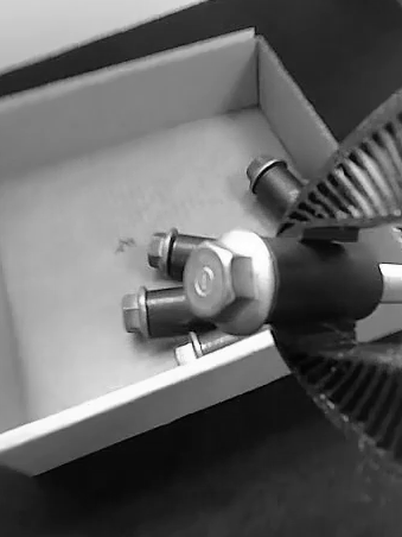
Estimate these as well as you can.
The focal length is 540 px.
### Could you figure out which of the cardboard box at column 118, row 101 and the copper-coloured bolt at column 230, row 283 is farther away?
the cardboard box

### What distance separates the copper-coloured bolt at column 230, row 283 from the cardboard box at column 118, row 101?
~26.1 cm

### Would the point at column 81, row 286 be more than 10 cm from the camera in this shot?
yes

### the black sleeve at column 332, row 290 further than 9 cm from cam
yes

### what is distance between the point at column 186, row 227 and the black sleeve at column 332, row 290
~19.2 cm

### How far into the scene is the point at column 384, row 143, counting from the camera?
~9.4 cm

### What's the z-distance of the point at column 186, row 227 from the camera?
~30.5 cm

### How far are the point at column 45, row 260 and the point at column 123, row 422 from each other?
~12.0 cm

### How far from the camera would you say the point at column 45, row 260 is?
~29.7 cm

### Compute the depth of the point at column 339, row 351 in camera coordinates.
~10.5 cm

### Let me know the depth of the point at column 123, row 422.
~21.3 cm

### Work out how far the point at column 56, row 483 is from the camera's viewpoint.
~22.3 cm

